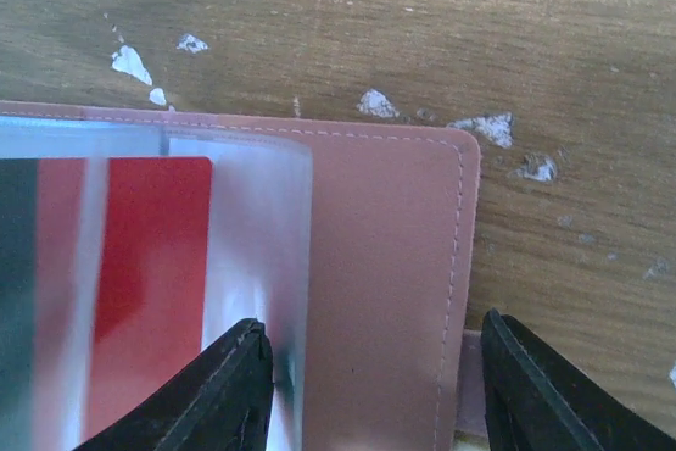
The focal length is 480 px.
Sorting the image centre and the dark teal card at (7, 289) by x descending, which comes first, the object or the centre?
the centre
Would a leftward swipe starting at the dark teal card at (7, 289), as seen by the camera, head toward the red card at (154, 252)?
no
